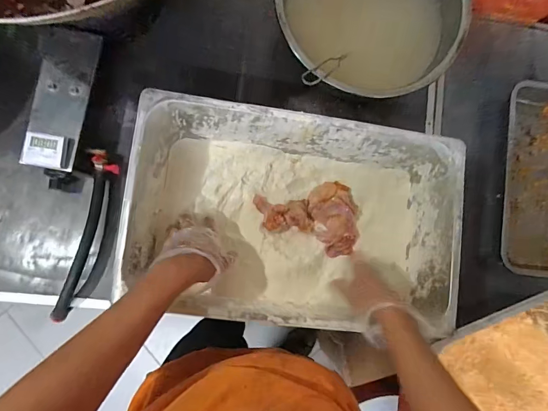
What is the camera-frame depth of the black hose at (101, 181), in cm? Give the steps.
Edges: (101, 149), (61, 322)
Physical size parallel to the image plane ≈ 31.2 cm
Size in the image = √((101 − 61)² + (322 − 149)²) = 178 px
Focal length ≈ 360 px
Distance = focal length × physical size ÷ size in the image = 360 × 31.2 ÷ 178 = 63.1 cm
